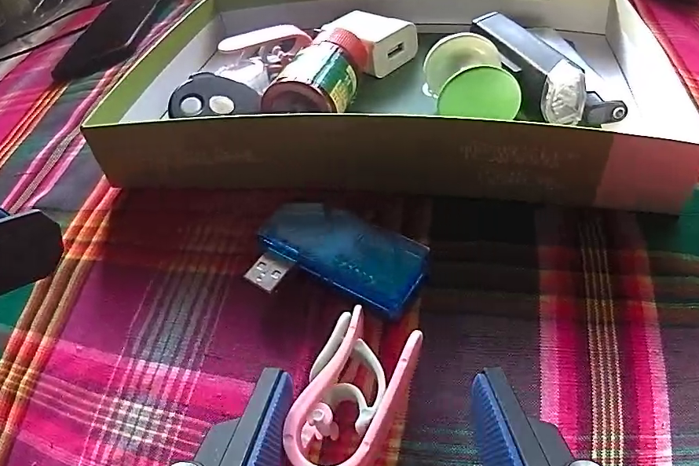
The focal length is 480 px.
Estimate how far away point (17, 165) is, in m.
0.231
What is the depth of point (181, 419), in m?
0.128
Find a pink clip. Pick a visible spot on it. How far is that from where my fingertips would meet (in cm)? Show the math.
Where the fingertips would meet: pixel (382, 391), depth ≈ 12.9 cm
Pink clip: pixel (309, 420), depth ≈ 11.5 cm
Ahead = object depth − fingertip depth = 11.5 − 12.9 = -1.4 cm
Right of the fingertips ≈ -1.8 cm
Down from the fingertips ≈ 0.4 cm
Straight-line distance = √(ahead² + right² + down²) = √((-1.4)² + (-1.8)² + 0.4²) = 2.3 cm
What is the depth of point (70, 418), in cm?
12.9
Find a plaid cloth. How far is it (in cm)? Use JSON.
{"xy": [689, 332], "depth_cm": 12.7}
